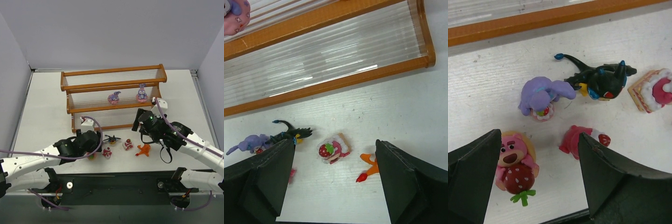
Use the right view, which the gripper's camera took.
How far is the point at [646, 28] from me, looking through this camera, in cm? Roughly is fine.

26

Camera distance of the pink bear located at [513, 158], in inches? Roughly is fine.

7

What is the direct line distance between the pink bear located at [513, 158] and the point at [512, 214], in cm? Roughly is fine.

9

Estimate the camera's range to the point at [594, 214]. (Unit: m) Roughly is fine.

0.10

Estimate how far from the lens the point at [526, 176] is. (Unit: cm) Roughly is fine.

17

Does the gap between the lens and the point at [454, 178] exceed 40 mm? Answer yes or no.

yes

